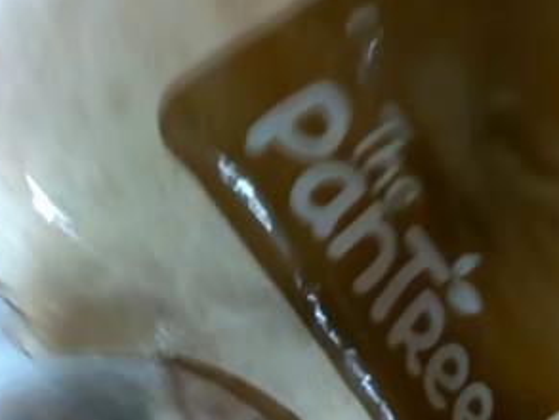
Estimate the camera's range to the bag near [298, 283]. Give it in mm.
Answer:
102 millimeters
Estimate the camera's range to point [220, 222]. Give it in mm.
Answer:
103 millimeters
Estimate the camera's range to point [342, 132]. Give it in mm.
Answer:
94 millimeters
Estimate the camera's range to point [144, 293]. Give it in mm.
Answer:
109 millimeters
